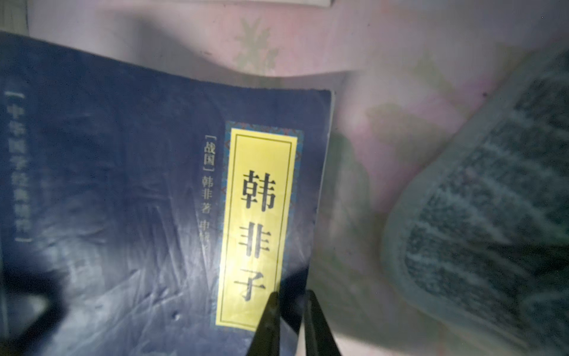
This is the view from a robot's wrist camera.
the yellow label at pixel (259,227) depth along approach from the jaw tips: 0.9 centimetres.
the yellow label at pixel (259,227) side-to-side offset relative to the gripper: Left: 1.2 centimetres.
